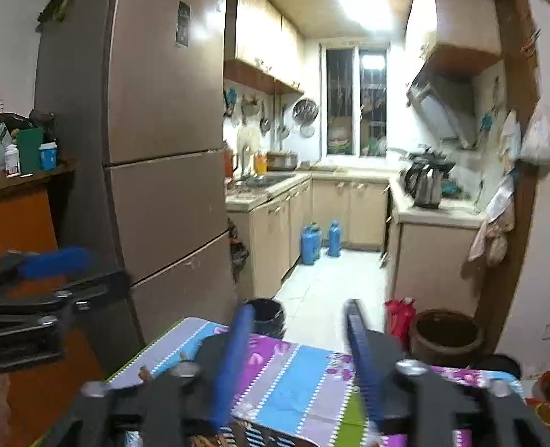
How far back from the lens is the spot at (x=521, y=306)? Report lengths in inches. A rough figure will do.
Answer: 41 in
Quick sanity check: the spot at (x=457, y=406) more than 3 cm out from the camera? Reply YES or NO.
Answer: YES
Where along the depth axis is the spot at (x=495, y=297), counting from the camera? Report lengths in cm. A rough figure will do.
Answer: 122 cm
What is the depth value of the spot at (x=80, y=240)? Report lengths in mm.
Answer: 884 mm
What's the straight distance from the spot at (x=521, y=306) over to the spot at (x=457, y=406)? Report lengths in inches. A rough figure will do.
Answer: 60 in
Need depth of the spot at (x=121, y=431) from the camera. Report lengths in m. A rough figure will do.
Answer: 0.06 m
